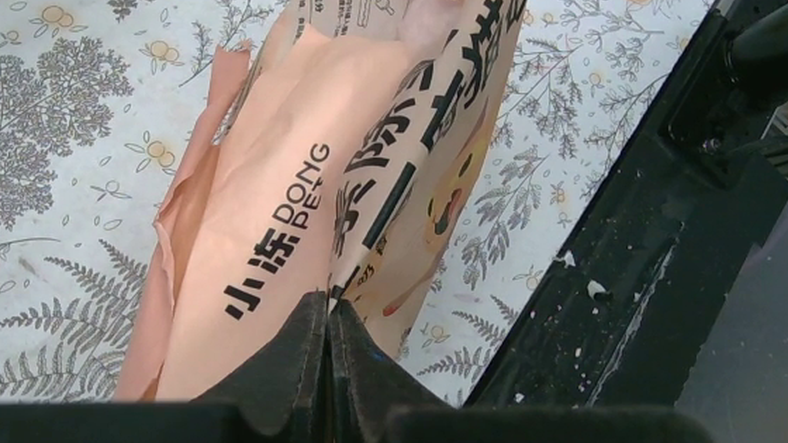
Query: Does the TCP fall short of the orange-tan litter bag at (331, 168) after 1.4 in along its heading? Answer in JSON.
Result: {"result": true}
